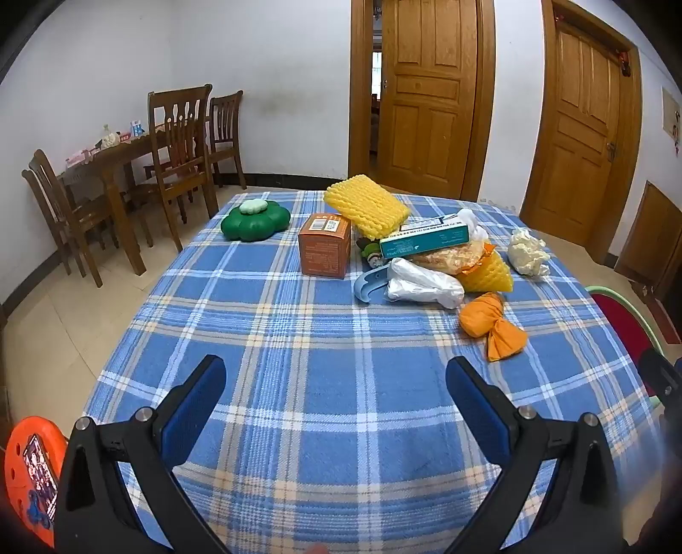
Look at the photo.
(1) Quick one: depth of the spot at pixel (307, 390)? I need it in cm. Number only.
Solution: 16.9
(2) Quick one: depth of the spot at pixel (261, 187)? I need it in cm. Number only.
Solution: 218.1
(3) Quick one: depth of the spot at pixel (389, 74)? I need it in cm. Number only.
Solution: 160.9
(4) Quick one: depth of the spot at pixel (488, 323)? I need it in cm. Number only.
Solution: 19.0
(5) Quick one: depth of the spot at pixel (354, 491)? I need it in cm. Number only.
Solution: 11.4
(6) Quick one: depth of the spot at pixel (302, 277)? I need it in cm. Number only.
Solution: 26.7
